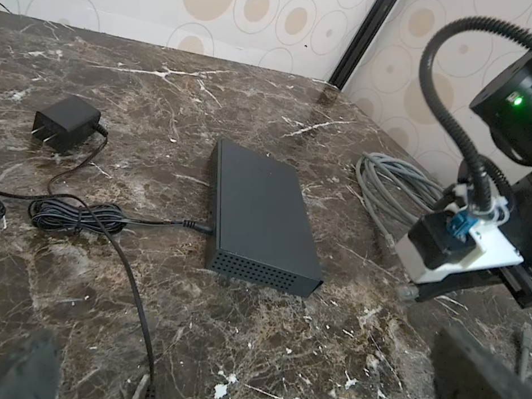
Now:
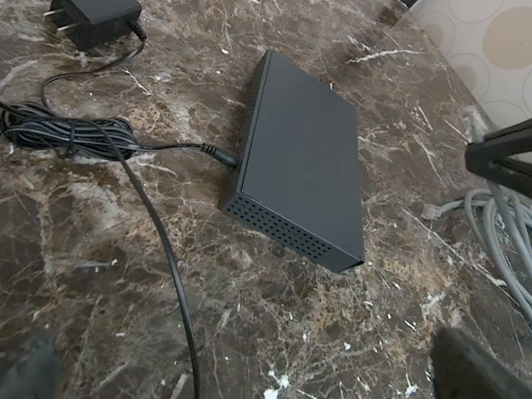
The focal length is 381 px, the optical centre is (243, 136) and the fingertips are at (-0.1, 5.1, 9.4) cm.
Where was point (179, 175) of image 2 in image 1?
[138, 233]
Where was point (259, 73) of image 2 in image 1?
[214, 156]
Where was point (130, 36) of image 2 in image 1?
[94, 137]
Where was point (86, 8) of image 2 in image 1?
[63, 122]
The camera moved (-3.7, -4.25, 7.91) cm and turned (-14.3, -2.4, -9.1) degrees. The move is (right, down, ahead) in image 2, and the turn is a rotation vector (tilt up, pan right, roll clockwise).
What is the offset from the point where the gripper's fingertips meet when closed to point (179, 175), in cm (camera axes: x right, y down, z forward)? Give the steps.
In image 1: (138, 233)
Lens distortion: small, but non-square pixels can throw off triangulation
Estimated depth ≈ 24.6 cm
Right of the camera = (x - centre x) * depth / focal length = (179 - 243) * 24.6 / 381 = -4.1 cm
Down from the camera = (y - centre y) * depth / focal length = (175 - 136) * 24.6 / 381 = 2.5 cm
Offset = (right, down, depth) - fingertips = (-4.1, 2.5, 24.6) - (-0.1, 5.1, 9.4) = (-4.0, -2.6, 15.2) cm
Between the fingers? no
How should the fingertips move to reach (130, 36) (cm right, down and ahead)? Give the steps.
In image 1: (94, 137)
Lens distortion: small, but non-square pixels can throw off triangulation
Estimated depth ≈ 29.4 cm
Right of the camera ≈ -8.8 cm
Down from the camera ≈ -7.2 cm
Offset = (right, down, depth) - fingertips = (-8.8, -7.2, 29.4) - (-0.1, 5.1, 9.4) = (-8.7, -12.3, 20.0) cm
Between the fingers? no
